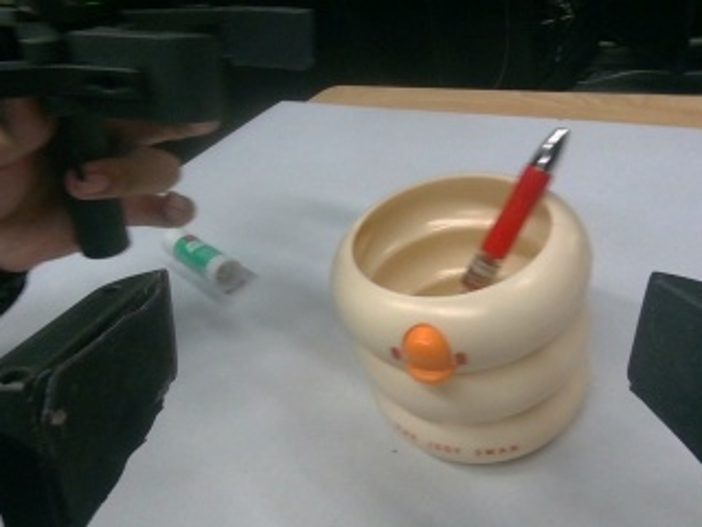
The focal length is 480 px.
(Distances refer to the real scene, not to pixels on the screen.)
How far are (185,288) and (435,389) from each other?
0.27m

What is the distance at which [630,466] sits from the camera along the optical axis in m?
0.20

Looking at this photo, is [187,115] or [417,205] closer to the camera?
[187,115]

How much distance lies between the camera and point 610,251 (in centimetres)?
28.8

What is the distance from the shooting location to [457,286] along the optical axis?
24.0 centimetres

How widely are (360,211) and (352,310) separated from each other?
23.0cm

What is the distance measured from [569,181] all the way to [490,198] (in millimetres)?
173

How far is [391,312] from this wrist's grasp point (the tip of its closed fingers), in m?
0.05

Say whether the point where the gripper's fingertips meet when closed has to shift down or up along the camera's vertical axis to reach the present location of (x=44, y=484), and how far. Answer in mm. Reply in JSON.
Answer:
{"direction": "down", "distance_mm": 21}

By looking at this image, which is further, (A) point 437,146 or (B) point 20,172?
(A) point 437,146

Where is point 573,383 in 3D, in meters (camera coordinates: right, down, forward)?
(0.092, 0.050, 0.197)

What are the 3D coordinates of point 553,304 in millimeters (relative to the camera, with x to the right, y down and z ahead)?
(69, 14, 161)

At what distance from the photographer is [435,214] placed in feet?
0.76

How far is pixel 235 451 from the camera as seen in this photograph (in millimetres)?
255

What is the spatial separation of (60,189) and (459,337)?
0.648ft

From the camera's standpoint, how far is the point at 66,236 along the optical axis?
23.8 cm

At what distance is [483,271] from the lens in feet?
0.65

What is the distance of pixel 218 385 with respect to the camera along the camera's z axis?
295 mm

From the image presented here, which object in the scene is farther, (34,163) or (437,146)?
(437,146)

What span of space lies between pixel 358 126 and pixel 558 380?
16.23 inches

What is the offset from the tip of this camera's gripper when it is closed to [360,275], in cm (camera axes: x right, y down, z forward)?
(-0.5, -0.2, 6.7)

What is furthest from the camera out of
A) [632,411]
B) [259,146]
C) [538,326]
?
[259,146]

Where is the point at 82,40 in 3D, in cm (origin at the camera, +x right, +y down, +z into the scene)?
(-7.2, -6.0, 12.7)

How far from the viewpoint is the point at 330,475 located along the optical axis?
23.0cm

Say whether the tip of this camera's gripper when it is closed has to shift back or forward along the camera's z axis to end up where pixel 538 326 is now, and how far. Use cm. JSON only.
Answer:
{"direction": "forward", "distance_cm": 4.7}

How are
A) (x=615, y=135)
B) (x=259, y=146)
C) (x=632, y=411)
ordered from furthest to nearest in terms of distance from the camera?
(x=259, y=146) → (x=615, y=135) → (x=632, y=411)

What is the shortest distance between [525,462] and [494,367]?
0.240ft
